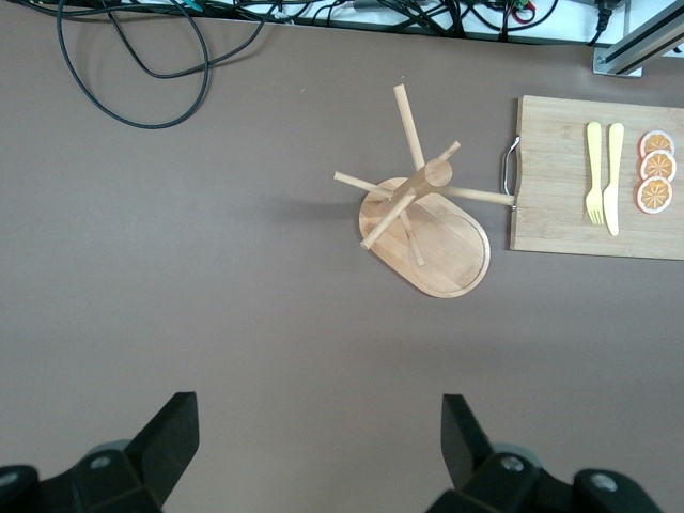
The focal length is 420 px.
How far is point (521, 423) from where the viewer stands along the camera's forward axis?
0.658 m

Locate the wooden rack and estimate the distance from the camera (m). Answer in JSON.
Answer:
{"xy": [424, 223], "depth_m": 0.635}

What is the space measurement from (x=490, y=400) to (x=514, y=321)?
13.1cm

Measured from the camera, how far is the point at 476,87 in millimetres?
649

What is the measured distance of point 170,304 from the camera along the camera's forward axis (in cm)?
62.3

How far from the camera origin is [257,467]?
2.075 ft

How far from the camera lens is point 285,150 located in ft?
2.073

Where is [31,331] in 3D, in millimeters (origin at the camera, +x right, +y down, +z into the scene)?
(-467, 105, 611)

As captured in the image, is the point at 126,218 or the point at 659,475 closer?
the point at 126,218

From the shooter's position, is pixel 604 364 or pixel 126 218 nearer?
pixel 126 218

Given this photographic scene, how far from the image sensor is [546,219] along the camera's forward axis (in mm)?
640

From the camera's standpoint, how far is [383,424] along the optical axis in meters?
0.644

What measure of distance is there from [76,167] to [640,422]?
97.3cm

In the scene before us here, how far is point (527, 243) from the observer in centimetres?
63.8

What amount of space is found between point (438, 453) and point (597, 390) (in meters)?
0.279

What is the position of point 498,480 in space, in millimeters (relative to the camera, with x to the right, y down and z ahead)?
(36, 52, 98)

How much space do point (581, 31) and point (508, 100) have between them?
169mm
